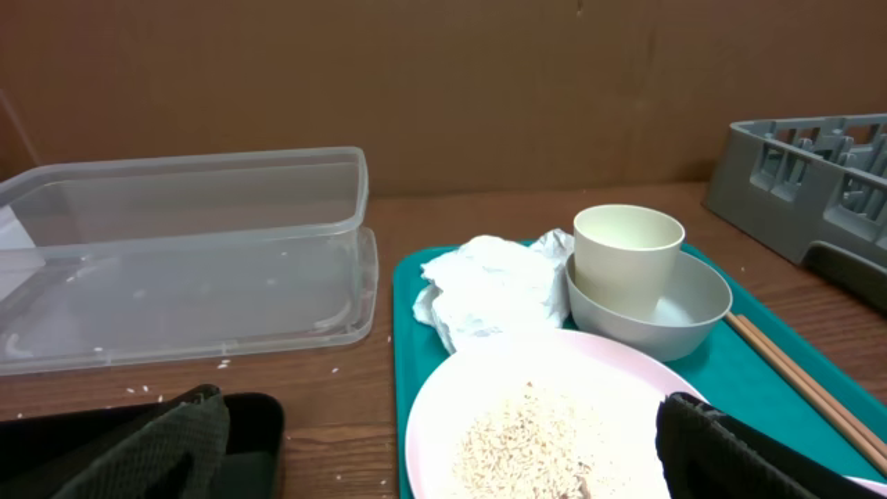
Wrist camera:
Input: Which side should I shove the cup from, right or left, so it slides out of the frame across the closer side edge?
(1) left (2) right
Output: (1) left
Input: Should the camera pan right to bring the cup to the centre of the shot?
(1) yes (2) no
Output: (1) yes
